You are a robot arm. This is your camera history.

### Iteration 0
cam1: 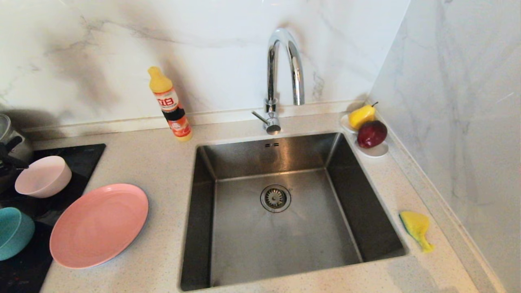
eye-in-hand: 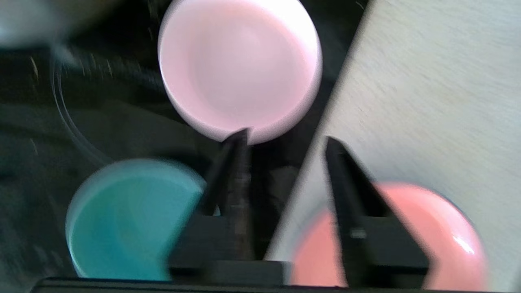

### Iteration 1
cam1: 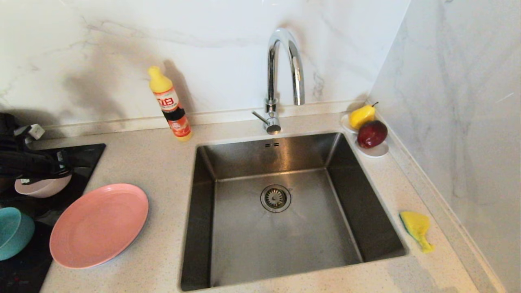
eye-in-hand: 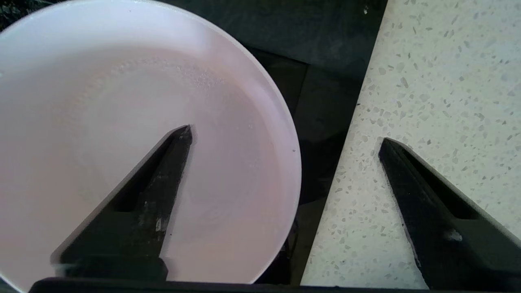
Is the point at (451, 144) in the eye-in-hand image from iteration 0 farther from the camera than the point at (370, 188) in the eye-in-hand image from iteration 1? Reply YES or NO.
YES

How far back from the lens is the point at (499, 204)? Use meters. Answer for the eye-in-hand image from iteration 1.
0.175

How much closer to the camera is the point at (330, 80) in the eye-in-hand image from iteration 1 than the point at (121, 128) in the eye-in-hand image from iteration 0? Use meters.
0.099

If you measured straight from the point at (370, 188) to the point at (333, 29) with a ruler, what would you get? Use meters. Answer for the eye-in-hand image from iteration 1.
0.096

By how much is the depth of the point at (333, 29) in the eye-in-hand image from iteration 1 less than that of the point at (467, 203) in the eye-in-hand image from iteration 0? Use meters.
0.142

